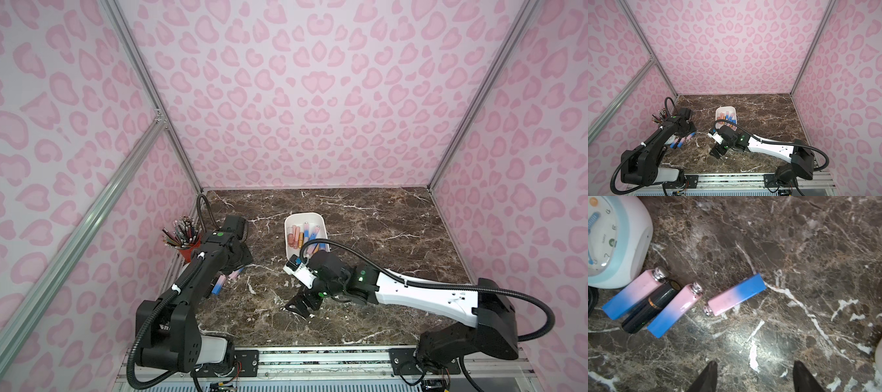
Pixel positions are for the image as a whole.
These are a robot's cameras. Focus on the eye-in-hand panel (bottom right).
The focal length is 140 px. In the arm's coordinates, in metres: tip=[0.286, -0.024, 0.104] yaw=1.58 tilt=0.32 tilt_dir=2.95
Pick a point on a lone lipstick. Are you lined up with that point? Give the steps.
Lone lipstick: at (737, 293)
Going straight down, the gripper lands at: (750, 316)
Error right in the picture ≈ -0.017 m
Error up in the picture ≈ 0.034 m
Picture right, in the arm's axes = (cos(yaw), sin(yaw)) = (cos(1.58), sin(1.58)) = (-0.009, 1.000)
Picture up, in the arm's axes = (-sin(yaw), cos(yaw)) = (-1.000, -0.009)
Move = error right · picture right + error up · picture up = -0.017 · (-0.009, 1.000) + 0.034 · (-1.000, -0.009) = (-0.034, -0.017) m
Target = tip + move = (0.286, -0.024) + (-0.034, -0.017) = (0.252, -0.041) m
Distance to move = √((-0.034)² + (-0.017)²) = 0.038 m
Lined up (within 0.02 m)? 0.038 ≥ 0.02, so no
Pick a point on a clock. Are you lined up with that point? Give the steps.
Clock: at (591, 228)
Going straight down, the gripper lands at: (750, 316)
Error right in the picture ≈ -0.152 m
Error up in the picture ≈ 0.097 m
Picture right, in the arm's axes = (cos(yaw), sin(yaw)) = (cos(1.58), sin(1.58)) = (-0.009, 1.000)
Picture up, in the arm's axes = (-sin(yaw), cos(yaw)) = (-1.000, -0.009)
Move = error right · picture right + error up · picture up = -0.152 · (-0.009, 1.000) + 0.097 · (-1.000, -0.009) = (-0.096, -0.153) m
Target = tip + move = (0.286, -0.024) + (-0.096, -0.153) = (0.190, -0.177) m
Distance to move = √((-0.096)² + (-0.153)²) = 0.181 m
Lined up (within 0.02 m)? 0.181 ≥ 0.02, so no
